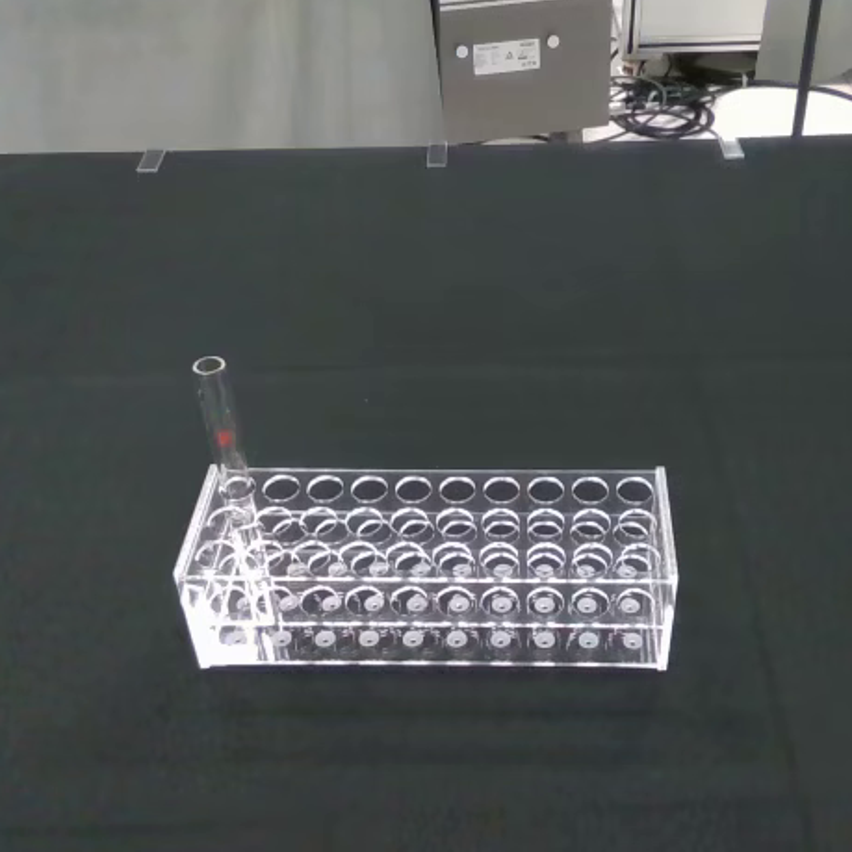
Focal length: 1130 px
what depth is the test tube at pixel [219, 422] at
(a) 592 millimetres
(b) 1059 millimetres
a
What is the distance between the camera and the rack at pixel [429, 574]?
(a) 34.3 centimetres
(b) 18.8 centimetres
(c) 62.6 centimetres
c
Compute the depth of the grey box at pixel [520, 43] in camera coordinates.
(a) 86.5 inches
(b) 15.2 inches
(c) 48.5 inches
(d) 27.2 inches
a
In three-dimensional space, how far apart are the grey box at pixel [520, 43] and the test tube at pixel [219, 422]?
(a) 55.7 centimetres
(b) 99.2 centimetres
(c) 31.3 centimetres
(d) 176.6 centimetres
d
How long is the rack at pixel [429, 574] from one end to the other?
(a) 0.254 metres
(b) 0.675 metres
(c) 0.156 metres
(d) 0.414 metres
a
